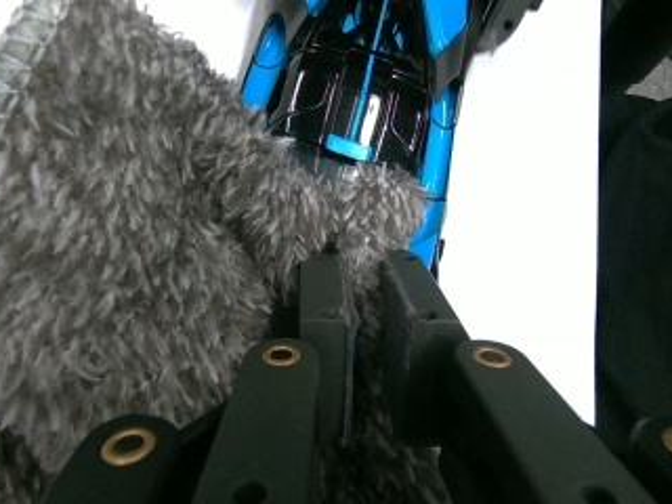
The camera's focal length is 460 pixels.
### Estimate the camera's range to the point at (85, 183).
about 8.3 centimetres

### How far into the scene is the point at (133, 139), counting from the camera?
about 8.8 centimetres

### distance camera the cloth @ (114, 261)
about 8.1 centimetres

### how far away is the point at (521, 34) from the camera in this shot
about 18.0 centimetres

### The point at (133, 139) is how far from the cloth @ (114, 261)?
about 2.5 centimetres

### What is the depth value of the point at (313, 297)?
about 7.6 centimetres

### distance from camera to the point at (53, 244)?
about 7.8 centimetres

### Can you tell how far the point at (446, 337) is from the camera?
about 7.1 centimetres

